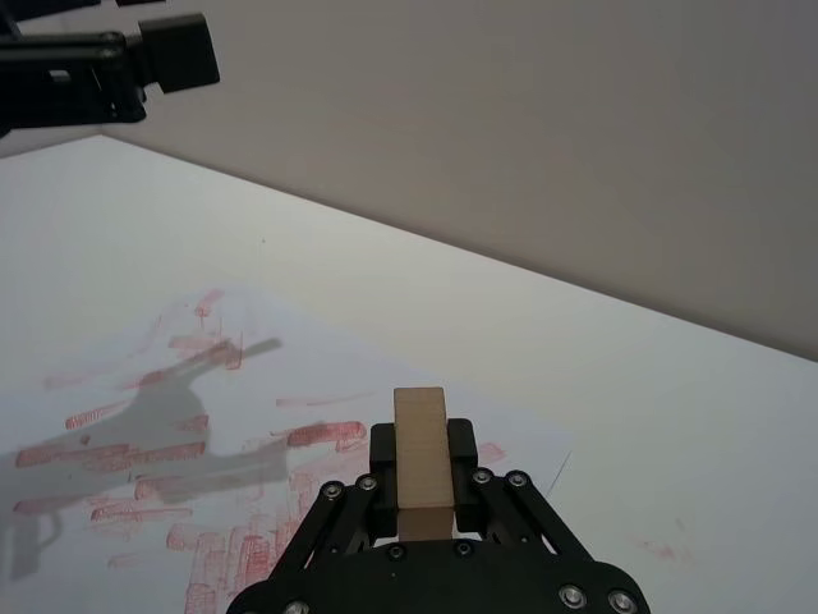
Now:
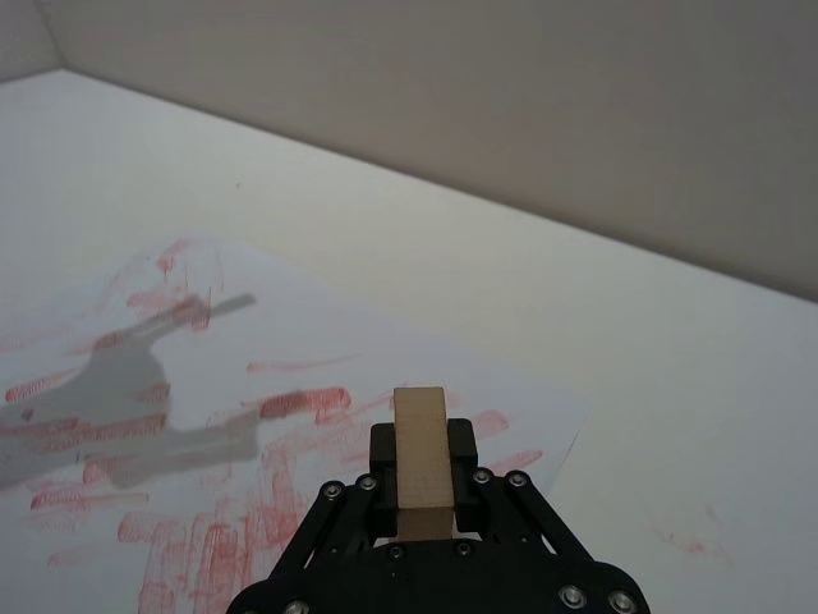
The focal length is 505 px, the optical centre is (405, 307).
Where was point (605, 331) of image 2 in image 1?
[590, 375]
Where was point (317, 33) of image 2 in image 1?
[338, 112]
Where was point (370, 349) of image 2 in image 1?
[383, 388]
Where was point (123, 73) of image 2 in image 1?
[160, 140]
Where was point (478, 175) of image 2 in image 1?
[479, 236]
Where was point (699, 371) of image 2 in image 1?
[674, 410]
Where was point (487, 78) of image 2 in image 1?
[486, 154]
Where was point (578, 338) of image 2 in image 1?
[567, 380]
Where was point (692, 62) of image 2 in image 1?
[657, 146]
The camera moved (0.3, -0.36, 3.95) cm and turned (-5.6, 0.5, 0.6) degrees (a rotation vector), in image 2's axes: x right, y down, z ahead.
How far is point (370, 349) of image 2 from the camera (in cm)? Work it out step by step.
Same point in image 1: (383, 388)
Lens distortion: small
With the camera's turn undone = (383, 388) rotated by (5.6, -0.5, -0.6) degrees = (379, 338)
Disparity in y = 338 − 349 = -11 px
Pixels from centre = 338 − 307 = 31 px
Depth = (focal length × move down − pixels from centre × move ahead) ÷ disparity = (505 × (-0.36) − 31 × 3.95) ÷ (-11) = (-181.8 − 122.45) ÷ (-11) = -304.25 ÷ (-11) = 27.7 cm
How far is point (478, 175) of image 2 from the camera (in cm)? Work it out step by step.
Same point in image 1: (479, 236)
Lens distortion: small
With the camera's turn undone = (479, 236) rotated by (5.6, -0.5, -0.6) degrees = (475, 184)
Disparity in y = 184 − 175 = 9 px, too small to triangulate
Depth ≈ 37.7 cm
